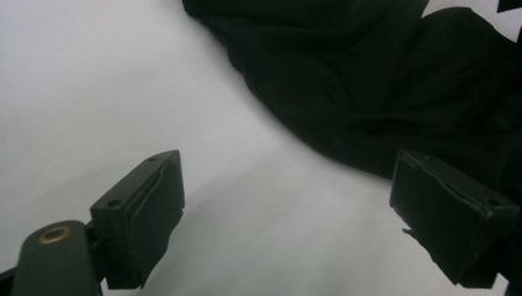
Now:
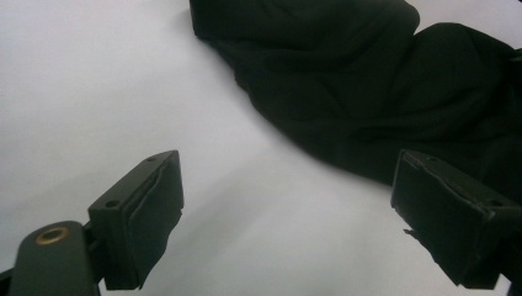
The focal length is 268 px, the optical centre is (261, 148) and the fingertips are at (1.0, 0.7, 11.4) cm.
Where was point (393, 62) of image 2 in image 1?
[400, 42]
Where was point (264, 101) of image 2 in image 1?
[259, 83]
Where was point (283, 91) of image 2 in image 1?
[282, 73]
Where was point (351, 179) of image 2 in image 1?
[351, 173]
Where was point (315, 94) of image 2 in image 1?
[316, 77]
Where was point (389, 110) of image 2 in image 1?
[394, 96]
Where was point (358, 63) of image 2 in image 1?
[363, 43]
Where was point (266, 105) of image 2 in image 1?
[262, 88]
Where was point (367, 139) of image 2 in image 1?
[370, 129]
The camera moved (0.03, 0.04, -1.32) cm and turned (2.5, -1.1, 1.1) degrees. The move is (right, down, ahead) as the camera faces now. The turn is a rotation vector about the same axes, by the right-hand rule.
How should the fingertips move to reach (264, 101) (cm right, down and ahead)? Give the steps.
Match in image 1: (259, 83)
Lens distortion: small
Corrected for the turn = (259, 83) rotated by (-2.5, 1.1, -1.1) degrees = (263, 95)
Shift in y = 95 - 101 = -6 px, too small to triangulate
Depth: about 17.5 cm
Right of the camera = (x - centre x) * depth / focal length = (264 - 261) * 17.5 / 268 = 0.2 cm
Down from the camera = (y - centre y) * depth / focal length = (101 - 148) * 17.5 / 268 = -3.1 cm
Offset = (right, down, depth) - fingertips = (0.2, -3.1, 17.5) - (1.0, 0.7, 11.4) = (-0.8, -3.8, 6.1) cm
If I closed now, would that point be between the fingertips? no
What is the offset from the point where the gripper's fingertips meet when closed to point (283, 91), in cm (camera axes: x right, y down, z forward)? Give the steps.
Match in image 1: (282, 73)
Lens distortion: small
Corrected for the turn = (282, 73) rotated by (-2.5, 1.1, -1.1) degrees = (286, 85)
Shift in y = 85 - 91 = -6 px, too small to triangulate
Depth: about 17.5 cm
Right of the camera = (x - centre x) * depth / focal length = (283 - 261) * 17.5 / 268 = 1.4 cm
Down from the camera = (y - centre y) * depth / focal length = (91 - 148) * 17.5 / 268 = -3.7 cm
Offset = (right, down, depth) - fingertips = (1.4, -3.7, 17.5) - (1.0, 0.7, 11.4) = (0.4, -4.4, 6.1) cm
If I closed now, would that point be between the fingertips? no
